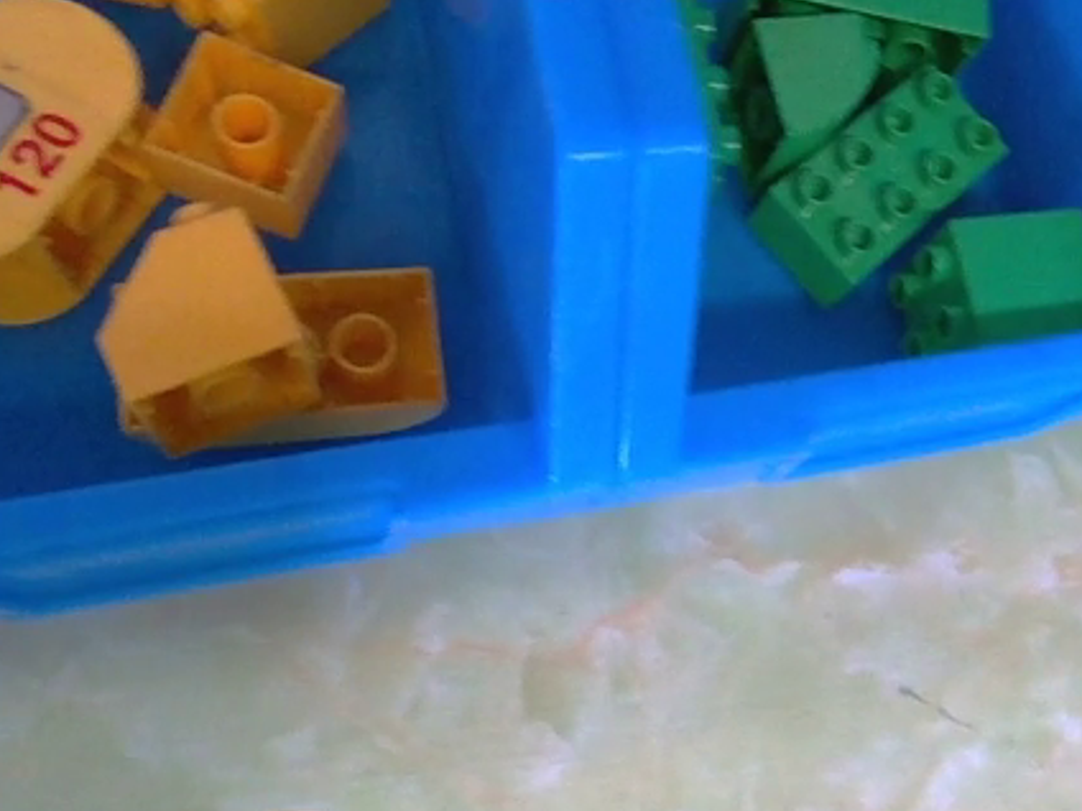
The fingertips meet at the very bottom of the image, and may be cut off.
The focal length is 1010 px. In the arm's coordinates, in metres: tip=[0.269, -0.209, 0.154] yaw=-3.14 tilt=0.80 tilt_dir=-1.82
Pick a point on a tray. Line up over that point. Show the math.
Tray: pixel (608, 427)
Spot straight below the gripper: (517, 774)
Error right in the image ≈ 0.005 m
Error up in the image ≈ 0.060 m
Image right, in the arm's axes = (cos(yaw), sin(yaw)) = (cos(-3.14), sin(-3.14)) = (-1.000, -0.002)
Image up, in the arm's axes = (-sin(yaw), cos(yaw)) = (0.002, -1.000)
Move = error right × image right + error up × image up = 0.005 × (-1.000, -0.002) + 0.060 × (0.002, -1.000) = (-0.005, -0.060) m
Goal = tip + move = (0.269, -0.209) + (-0.005, -0.060) = (0.264, -0.269) m
Length of the move = √((-0.005)² + (-0.060)²) = 0.060 m
Lined up to begin with (within 0.02 m)? 0.060 ≥ 0.02, so no
